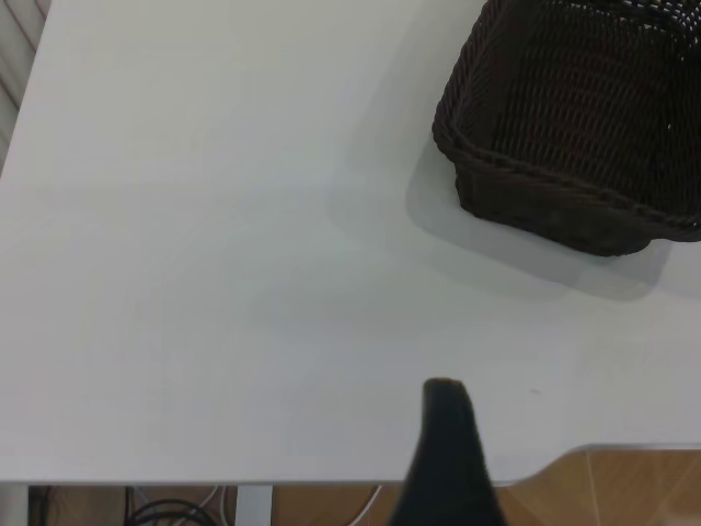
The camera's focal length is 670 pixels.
> From where this photo was taken, how far away is the surface at (372, 450)? Tell me briefly.
That's 45.9 cm.
> How far away from the viewer does the surface at (589, 367) sit? Tell me briefly.
The depth is 48.5 cm.
> nearer the camera? the surface at (581, 449) or the surface at (150, 223)
Tell me briefly.
The surface at (581, 449), I think.
> Estimate how far from the lens the surface at (354, 334) is. Tell me briefly.
I'd estimate 49.6 cm.
> Distance from camera to the surface at (62, 293) minus distance to the surface at (605, 206): what is it? Tell me briefly.
Just about 7.7 cm.
> What is the Euclidean distance between the surface at (62, 293) and the surface at (581, 449)? Tell me briefly.
I get 39.1 cm.
